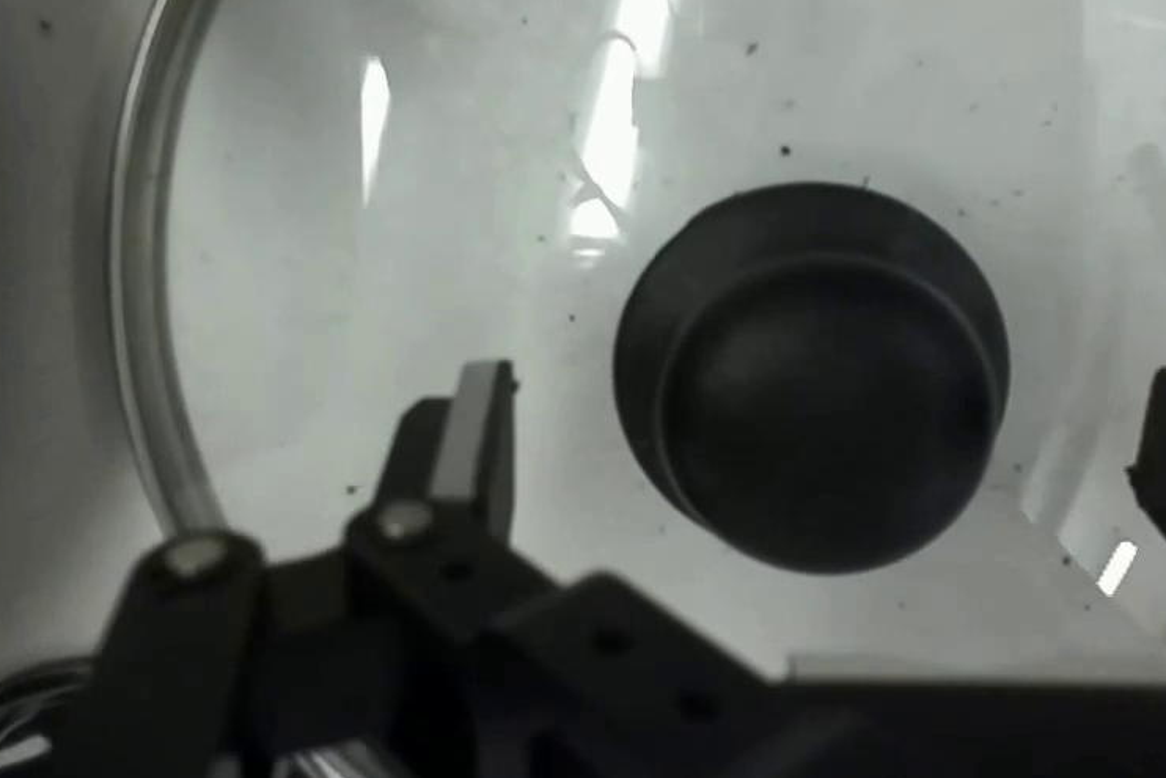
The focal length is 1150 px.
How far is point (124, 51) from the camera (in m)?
0.214
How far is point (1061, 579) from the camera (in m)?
0.220
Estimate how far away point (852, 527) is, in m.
0.181
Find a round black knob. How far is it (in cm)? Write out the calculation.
Pixel: (811, 355)
Opposite edges: (651, 262), (979, 481)
Size in pixels = √((979 − 651)² + (481 − 262)²) = 394 px
Actual size ≈ 6.6 cm
Depth = focal length × actual size / size in pixels = 1150 × 6.6 / 394 = 19.3 cm
